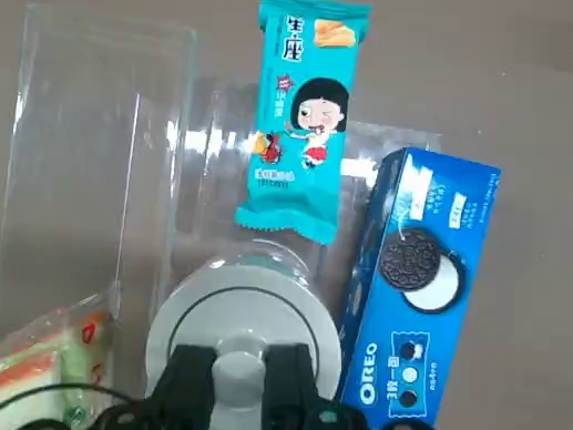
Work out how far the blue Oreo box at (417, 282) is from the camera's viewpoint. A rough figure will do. About 263 mm
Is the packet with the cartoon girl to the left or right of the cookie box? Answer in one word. Left
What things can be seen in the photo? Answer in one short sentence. There is a teal snack pack, a blue Oreo box, clear plastic containers, a pale grey round object, a plastic-wrapped item and a black gripper.
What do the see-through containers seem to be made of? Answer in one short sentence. They seem to be made of clear plastic.
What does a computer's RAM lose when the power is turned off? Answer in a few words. The data stored in it
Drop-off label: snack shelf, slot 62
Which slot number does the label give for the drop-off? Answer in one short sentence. The label gives slot 62.
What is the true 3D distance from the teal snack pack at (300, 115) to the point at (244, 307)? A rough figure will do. About 103 mm
